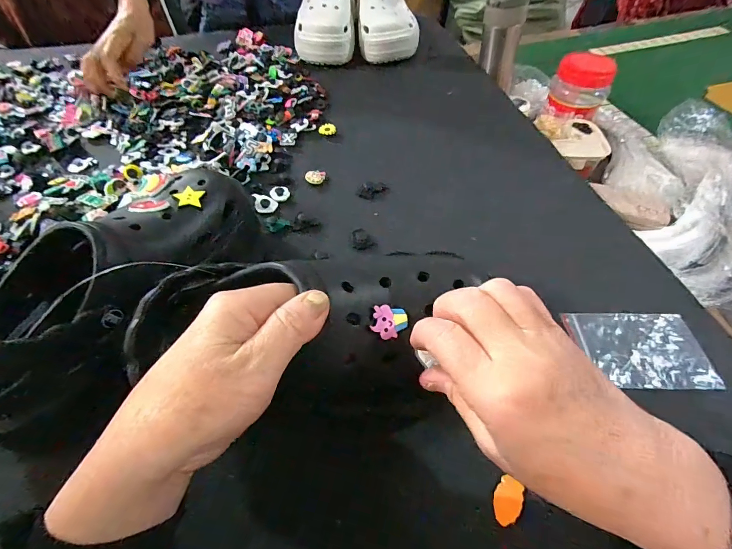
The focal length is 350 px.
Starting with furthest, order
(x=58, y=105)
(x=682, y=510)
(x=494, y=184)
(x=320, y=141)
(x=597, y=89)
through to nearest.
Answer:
(x=597, y=89) > (x=58, y=105) > (x=320, y=141) > (x=494, y=184) > (x=682, y=510)

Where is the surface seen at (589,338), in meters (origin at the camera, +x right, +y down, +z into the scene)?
(0.201, 0.058, 0.317)

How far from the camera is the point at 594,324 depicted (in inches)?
12.75

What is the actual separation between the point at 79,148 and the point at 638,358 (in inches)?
27.57

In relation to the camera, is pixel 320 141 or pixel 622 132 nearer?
pixel 320 141

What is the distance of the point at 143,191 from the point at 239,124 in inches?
10.38

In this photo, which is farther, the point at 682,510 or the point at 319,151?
the point at 319,151

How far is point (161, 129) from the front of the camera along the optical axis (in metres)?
0.51

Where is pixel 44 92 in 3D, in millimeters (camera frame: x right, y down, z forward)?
(-524, -297, 576)

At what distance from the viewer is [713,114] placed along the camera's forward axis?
71.3 centimetres

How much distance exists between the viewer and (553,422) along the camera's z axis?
149 millimetres

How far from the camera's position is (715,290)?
47.5cm

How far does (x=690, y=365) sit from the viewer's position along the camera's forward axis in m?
0.30

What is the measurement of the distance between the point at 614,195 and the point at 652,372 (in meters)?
0.35

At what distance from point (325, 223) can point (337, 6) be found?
45.8 cm

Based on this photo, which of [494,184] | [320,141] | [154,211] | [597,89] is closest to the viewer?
[154,211]

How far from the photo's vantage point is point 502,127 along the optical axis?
20.69 inches

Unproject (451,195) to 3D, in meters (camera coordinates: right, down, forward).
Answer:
(0.109, -0.100, 0.448)

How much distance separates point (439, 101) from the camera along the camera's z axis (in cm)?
56.2

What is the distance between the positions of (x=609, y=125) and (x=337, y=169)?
0.55 meters

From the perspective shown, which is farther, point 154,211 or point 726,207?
point 726,207

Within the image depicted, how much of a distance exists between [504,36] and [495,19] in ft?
0.11

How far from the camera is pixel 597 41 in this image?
1.07m
